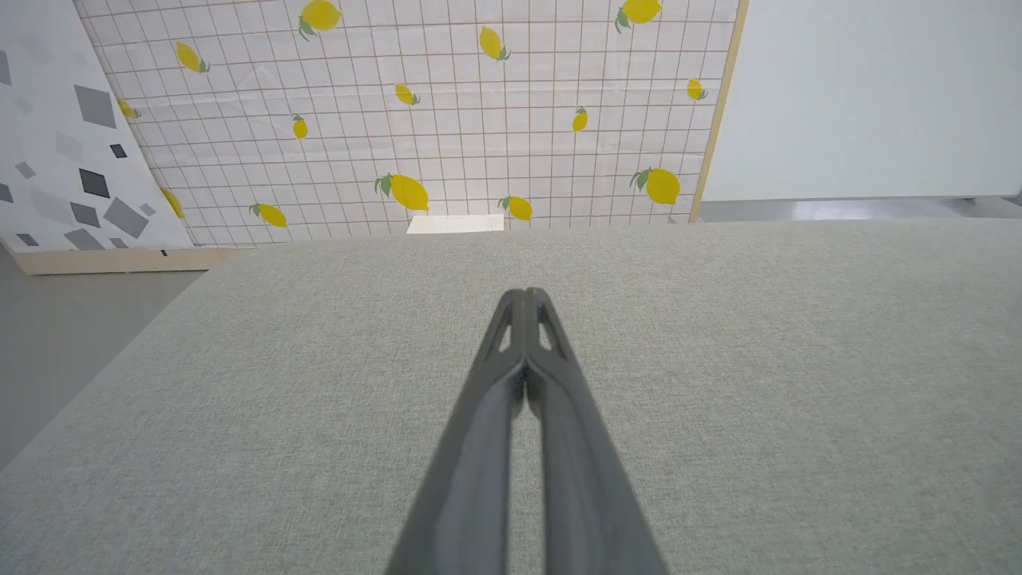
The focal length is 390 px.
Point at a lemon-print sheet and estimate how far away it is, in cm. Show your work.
Location: (342, 116)
Edges: (129, 123), (710, 123)
Span in pixels = 710 − 129 = 581 px
Physical span ≈ 121.2 cm
Depth = focal length × physical span / span in pixels = 390 × 121.2 / 581 = 81.4 cm
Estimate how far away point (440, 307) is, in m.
0.30
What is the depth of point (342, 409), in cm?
22.4
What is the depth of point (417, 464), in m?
0.20
